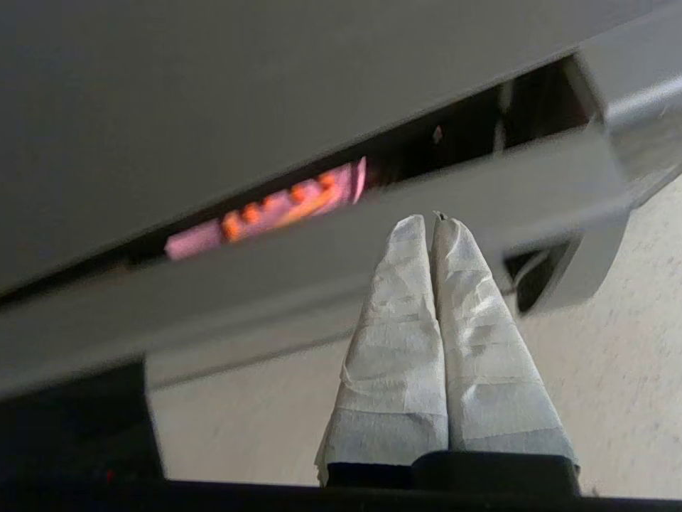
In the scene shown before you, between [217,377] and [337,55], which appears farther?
[217,377]

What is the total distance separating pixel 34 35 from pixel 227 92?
0.099m

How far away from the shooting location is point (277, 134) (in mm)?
172

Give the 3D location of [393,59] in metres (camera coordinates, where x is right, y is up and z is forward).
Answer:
(0.019, 0.070, 0.161)

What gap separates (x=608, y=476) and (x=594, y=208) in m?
0.337

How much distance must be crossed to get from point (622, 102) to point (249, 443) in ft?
1.397

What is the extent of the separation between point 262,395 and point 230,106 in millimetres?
338

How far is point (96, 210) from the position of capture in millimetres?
192

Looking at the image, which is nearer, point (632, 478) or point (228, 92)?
point (228, 92)

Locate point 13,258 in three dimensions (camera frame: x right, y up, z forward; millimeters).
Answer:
(-135, -1, 200)

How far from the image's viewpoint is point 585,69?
14.8 centimetres

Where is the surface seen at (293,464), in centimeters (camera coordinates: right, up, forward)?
(-4.4, -19.7, 43.7)

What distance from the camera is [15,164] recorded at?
203 millimetres

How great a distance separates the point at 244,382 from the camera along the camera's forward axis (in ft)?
1.508

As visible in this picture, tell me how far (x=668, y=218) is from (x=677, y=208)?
12 mm

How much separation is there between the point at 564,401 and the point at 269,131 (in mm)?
354

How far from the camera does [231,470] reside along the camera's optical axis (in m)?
0.452

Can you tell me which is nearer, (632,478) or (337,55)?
(337,55)

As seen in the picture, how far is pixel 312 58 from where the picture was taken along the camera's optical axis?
0.170 m

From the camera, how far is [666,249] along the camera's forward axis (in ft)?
1.250

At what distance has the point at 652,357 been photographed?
14.69 inches
